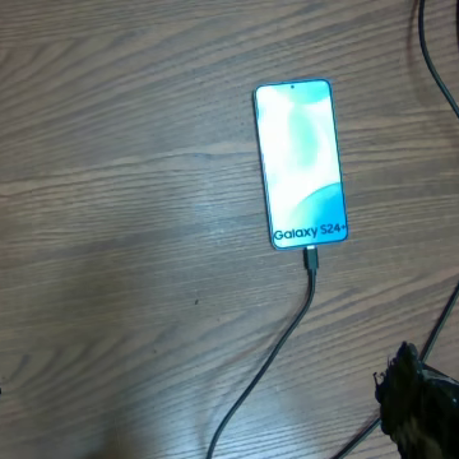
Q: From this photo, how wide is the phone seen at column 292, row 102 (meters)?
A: ~0.074 m
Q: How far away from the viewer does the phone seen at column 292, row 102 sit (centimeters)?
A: ~39.6 cm
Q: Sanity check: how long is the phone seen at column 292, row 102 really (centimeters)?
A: ~15.8 cm
